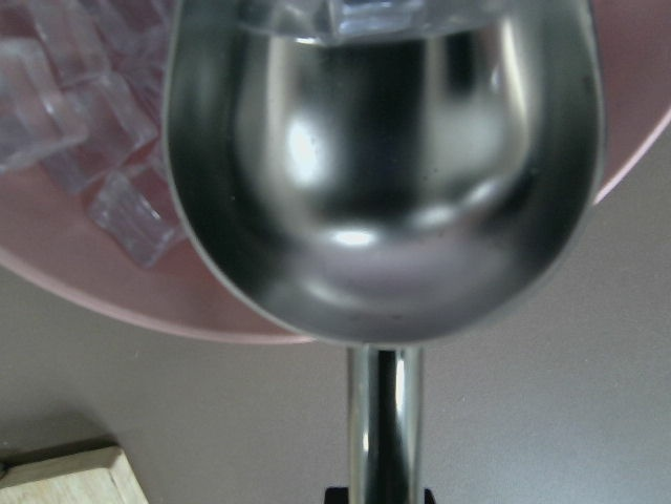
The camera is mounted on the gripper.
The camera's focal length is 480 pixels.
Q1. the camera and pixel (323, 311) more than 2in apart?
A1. yes

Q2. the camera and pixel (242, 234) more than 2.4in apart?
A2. yes

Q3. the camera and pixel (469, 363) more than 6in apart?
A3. yes

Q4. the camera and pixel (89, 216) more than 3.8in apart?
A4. yes

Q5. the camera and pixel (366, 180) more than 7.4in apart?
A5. no

